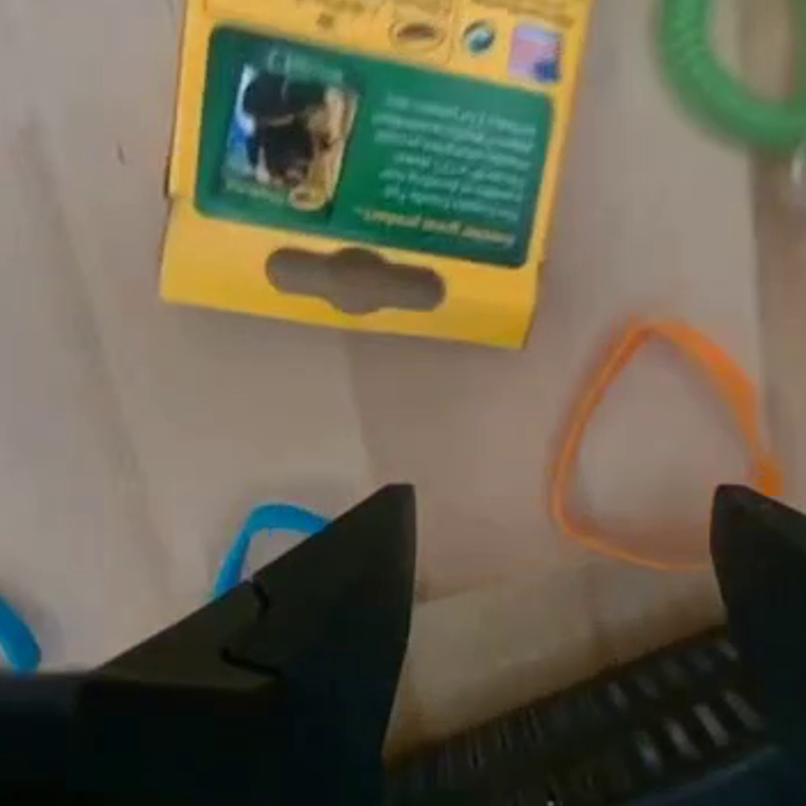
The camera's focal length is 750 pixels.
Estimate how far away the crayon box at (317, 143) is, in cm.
13.6
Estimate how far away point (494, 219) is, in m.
0.144
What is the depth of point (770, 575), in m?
0.090
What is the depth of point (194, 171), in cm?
13.3
